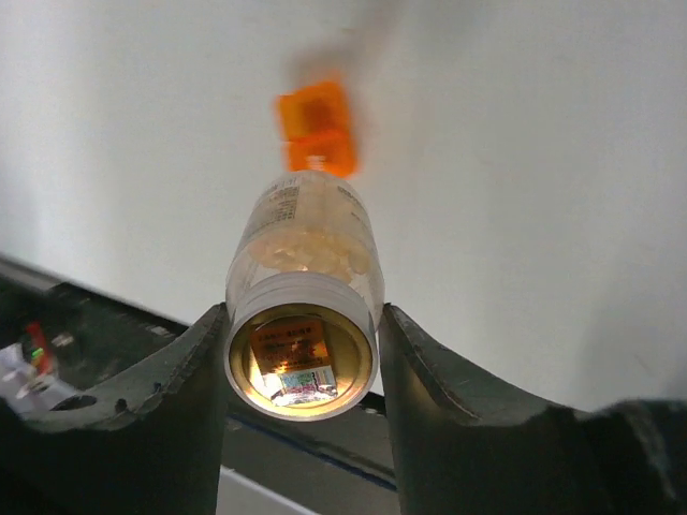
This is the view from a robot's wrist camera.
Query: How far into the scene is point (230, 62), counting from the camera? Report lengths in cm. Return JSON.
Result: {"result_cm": 31}
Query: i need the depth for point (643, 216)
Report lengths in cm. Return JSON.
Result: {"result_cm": 25}
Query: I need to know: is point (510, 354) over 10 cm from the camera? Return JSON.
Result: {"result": true}
